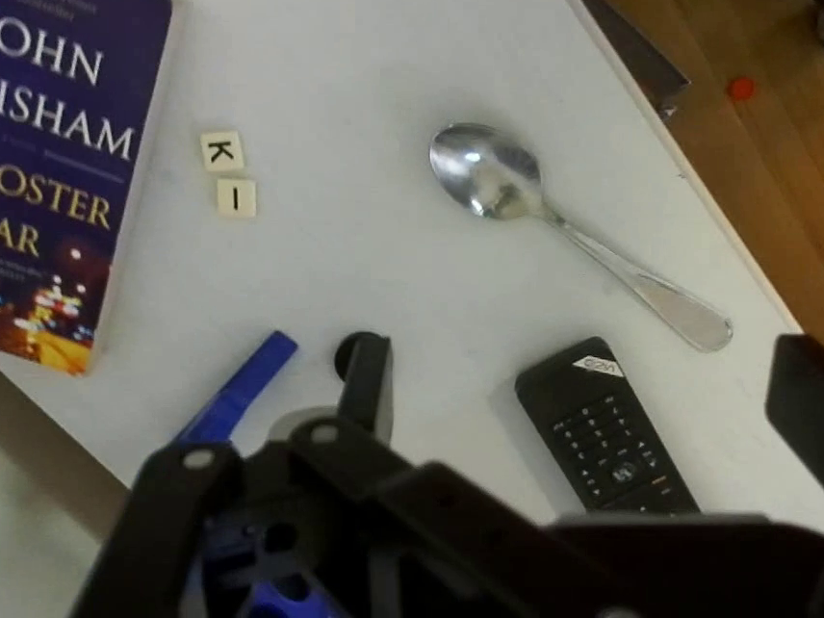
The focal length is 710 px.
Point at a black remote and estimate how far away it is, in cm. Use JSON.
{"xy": [574, 390], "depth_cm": 37.4}
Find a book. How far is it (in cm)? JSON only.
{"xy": [38, 51], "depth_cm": 31.2}
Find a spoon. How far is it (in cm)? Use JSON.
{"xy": [488, 173], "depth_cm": 33.1}
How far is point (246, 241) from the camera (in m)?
0.367
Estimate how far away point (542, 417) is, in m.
0.378
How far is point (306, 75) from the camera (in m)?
0.343
